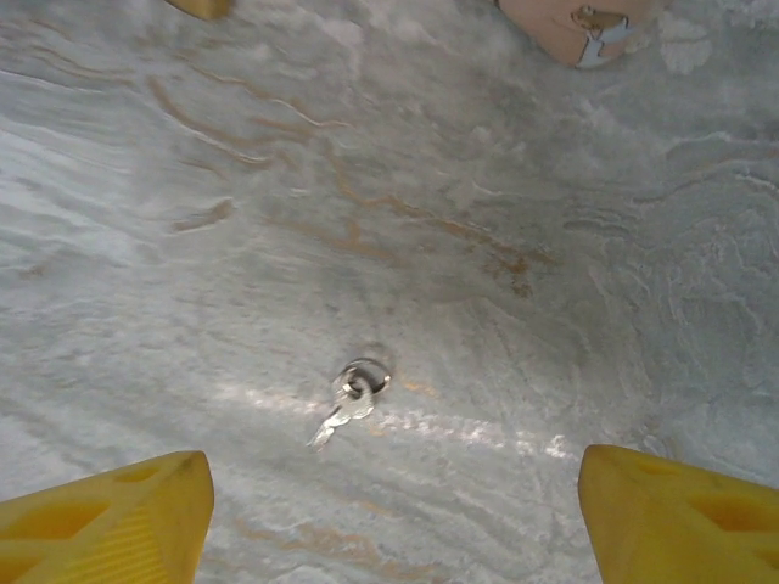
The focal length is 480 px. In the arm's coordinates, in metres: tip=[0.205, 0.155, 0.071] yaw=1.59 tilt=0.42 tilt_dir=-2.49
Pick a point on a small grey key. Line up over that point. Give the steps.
Small grey key: at (347, 402)
Where the gripper would land: (442, 385)
Gap right in the picture ≈ -0.032 m
Gap up in the picture ≈ -0.007 m
Picture right, in the arm's axes = (cos(yaw), sin(yaw)) = (cos(1.59), sin(1.59)) = (-0.019, 1.000)
Picture up, in the arm's axes = (-sin(yaw), cos(yaw)) = (-1.000, -0.019)
Move = gap right × picture right + gap up × picture up = -0.032 × (-0.019, 1.000) + (-0.007) × (-1.000, -0.019) = (0.008, -0.032) m
Goal = tip + move = (0.205, 0.155) + (0.008, -0.032) = (0.213, 0.123) m
Distance to move = √(0.008² + (-0.032)²) = 0.033 m
Lined up before moving (within 0.02 m)? 0.033 ≥ 0.02, so no
